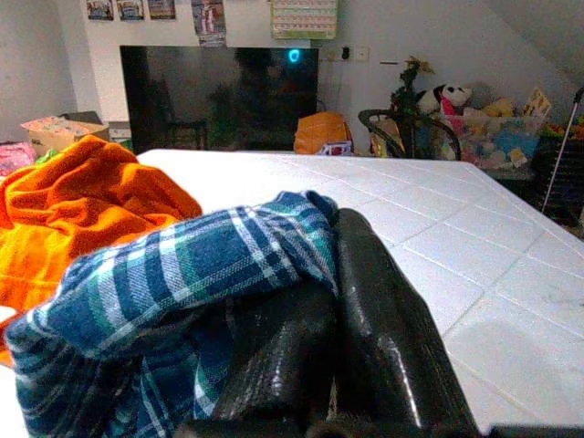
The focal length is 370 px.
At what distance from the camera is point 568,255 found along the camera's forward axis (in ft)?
1.455

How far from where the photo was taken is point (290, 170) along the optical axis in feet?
2.529

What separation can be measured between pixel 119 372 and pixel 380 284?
7.0 cm

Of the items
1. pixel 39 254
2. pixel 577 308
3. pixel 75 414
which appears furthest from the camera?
pixel 577 308

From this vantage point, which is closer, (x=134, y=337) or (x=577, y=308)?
(x=134, y=337)

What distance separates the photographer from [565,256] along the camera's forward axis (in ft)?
1.438

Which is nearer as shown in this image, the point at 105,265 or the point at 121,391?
the point at 105,265

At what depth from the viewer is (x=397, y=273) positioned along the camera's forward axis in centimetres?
7.2

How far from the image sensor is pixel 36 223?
28.5 centimetres

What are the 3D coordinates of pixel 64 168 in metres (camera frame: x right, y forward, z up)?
(-0.194, 0.312, 0.039)

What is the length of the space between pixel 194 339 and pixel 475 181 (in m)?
0.777

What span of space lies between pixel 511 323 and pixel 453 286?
0.064 metres

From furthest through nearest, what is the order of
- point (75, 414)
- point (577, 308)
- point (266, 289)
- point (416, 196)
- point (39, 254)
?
point (416, 196) → point (577, 308) → point (39, 254) → point (75, 414) → point (266, 289)

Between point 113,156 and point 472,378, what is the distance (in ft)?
1.174

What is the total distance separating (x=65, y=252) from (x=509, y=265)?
17.12 inches

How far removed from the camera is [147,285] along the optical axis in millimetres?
65

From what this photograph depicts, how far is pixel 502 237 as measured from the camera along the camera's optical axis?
48.2 centimetres

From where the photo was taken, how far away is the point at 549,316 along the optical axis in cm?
33.0

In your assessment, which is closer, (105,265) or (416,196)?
(105,265)

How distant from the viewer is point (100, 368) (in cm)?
8.9

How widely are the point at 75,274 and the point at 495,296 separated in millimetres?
378

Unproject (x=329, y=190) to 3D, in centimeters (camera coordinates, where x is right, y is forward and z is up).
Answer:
(6.6, 65.1, 4.3)

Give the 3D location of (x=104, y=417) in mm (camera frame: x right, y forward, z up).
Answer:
(-48, 94, -52)
